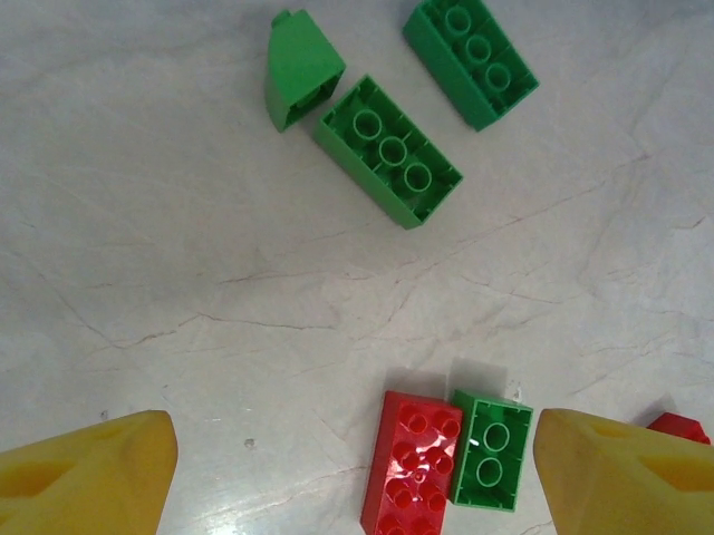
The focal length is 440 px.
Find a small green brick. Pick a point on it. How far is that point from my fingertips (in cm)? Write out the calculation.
Where the fingertips would meet: at (354, 434), depth ≈ 9.3 cm
Small green brick: at (494, 429), depth ≈ 20.3 cm
Forward = object depth - fingertip depth = 20.3 - 9.3 = 11.0 cm
Right of the fingertips ≈ 6.6 cm
Down from the fingertips ≈ 4.0 cm
Straight-line distance = √(forward² + right² + down²) = √(11.0² + 6.6² + 4.0²) = 13.4 cm
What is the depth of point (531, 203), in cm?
23.4
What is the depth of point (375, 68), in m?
0.215
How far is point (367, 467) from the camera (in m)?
0.205
